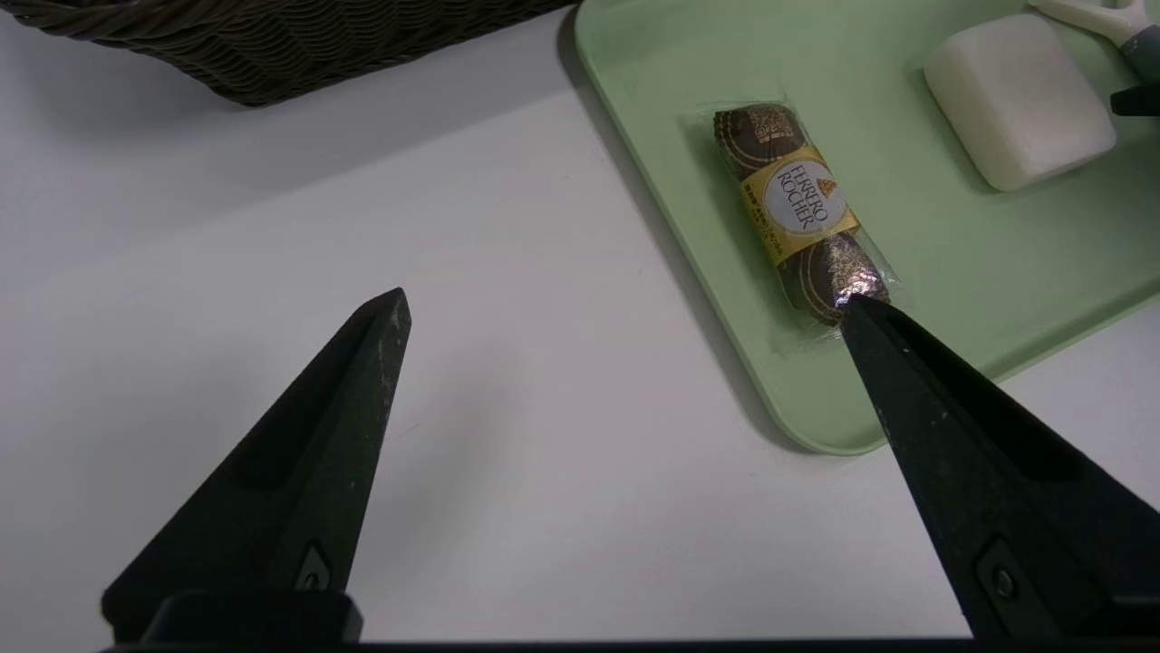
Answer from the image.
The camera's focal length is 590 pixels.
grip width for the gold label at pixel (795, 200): 38 mm
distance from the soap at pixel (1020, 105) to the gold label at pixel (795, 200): 139 mm
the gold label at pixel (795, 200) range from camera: 260 mm
